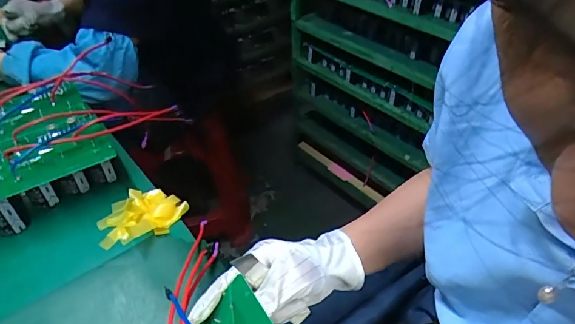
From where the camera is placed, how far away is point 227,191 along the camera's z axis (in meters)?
1.385

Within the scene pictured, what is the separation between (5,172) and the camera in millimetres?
467

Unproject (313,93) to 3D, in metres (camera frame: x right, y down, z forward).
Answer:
(0.087, -0.226, 1.381)

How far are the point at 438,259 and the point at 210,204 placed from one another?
3.514 ft

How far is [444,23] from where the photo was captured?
3.087 feet

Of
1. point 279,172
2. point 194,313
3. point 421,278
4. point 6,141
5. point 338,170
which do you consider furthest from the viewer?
point 279,172

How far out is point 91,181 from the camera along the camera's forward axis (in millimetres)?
523

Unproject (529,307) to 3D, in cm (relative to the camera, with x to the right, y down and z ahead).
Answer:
(15.9, 9.5, 27.3)

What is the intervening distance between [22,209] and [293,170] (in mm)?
1129

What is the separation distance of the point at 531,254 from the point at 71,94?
59.1cm

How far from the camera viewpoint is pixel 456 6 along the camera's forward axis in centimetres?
91.5

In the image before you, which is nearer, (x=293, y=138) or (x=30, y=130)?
(x=30, y=130)

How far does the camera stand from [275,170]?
151.4cm

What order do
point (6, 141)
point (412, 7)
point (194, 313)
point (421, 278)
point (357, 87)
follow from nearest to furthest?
point (194, 313)
point (421, 278)
point (6, 141)
point (412, 7)
point (357, 87)

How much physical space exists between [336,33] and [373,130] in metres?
0.298

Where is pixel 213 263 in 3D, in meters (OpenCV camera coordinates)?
(-0.076, 0.104, 0.429)

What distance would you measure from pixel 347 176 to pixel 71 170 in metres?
0.992

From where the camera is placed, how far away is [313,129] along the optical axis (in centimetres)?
130.4

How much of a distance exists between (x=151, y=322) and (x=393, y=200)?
27.9 centimetres

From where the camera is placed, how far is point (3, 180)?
45.8 cm

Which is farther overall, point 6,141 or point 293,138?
point 293,138

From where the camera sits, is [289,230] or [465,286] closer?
[465,286]

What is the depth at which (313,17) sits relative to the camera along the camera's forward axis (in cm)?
125.0
